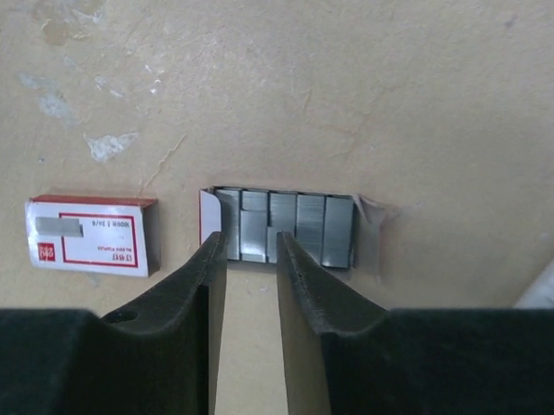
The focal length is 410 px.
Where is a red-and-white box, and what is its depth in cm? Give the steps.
Location: (92, 234)
Edges: (27, 232), (159, 238)
Apparent size = √((159 − 27)² + (238 − 232)²) = 132 px
Real size ≈ 7.0 cm
Distance from the camera = focal length × real size / apparent size = 410 × 7.0 / 132 = 21.7 cm
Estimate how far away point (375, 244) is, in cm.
19.0
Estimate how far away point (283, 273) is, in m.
0.114
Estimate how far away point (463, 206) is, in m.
0.179
